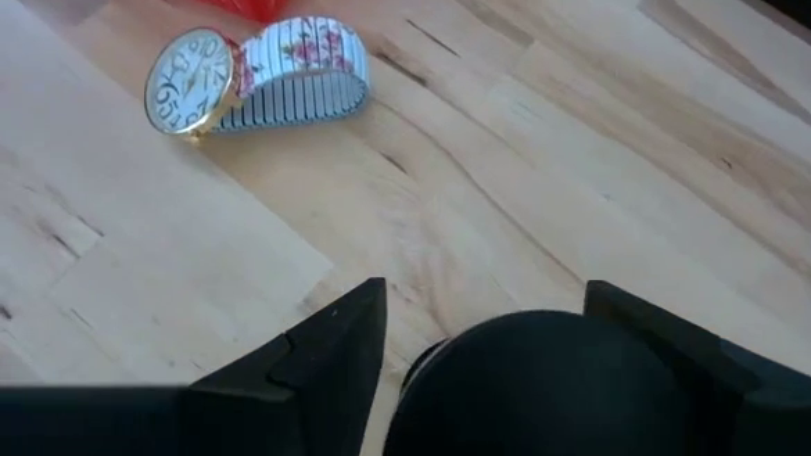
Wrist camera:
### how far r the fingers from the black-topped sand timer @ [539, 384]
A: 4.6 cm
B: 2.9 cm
A

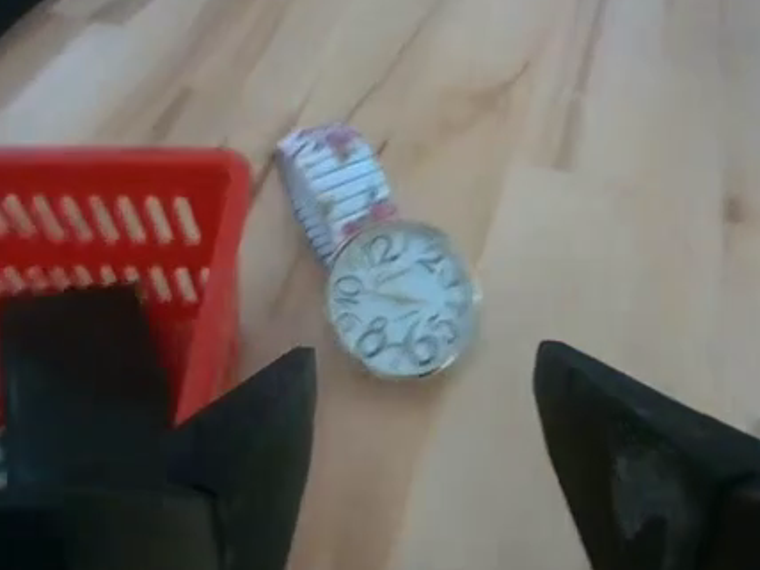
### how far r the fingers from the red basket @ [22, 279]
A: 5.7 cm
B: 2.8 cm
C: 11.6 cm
C

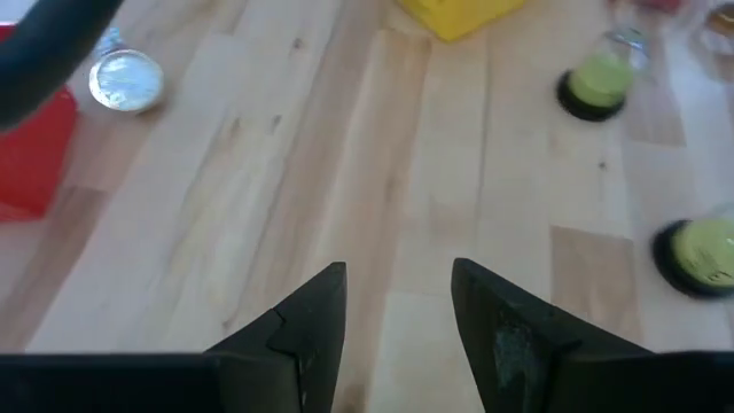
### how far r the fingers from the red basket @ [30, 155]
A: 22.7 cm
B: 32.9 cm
A

